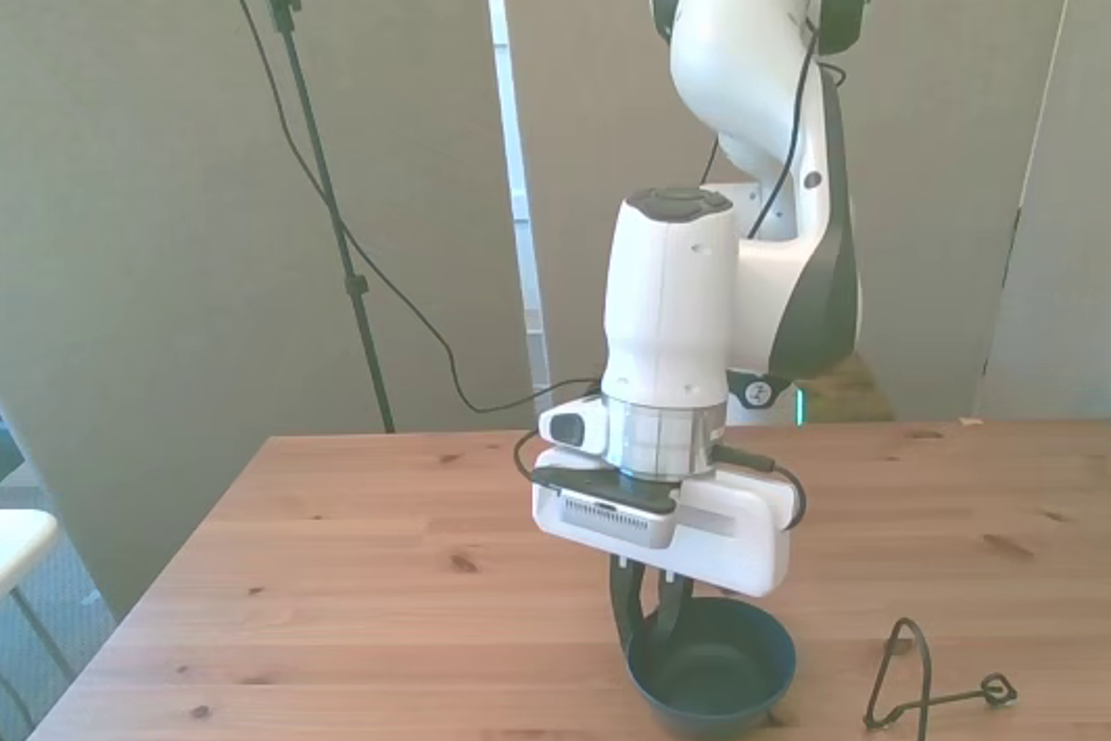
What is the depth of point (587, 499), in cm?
60.5
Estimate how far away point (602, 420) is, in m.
0.552
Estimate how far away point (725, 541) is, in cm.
55.5
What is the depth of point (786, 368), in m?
0.594
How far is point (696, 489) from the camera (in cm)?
55.4
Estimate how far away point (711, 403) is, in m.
0.538
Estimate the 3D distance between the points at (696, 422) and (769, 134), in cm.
27.7
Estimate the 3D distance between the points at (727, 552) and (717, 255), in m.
0.194
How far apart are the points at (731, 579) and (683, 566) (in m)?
0.037
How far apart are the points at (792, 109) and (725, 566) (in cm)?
35.3
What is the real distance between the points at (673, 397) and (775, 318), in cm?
10.6
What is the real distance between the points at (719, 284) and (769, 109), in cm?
21.6
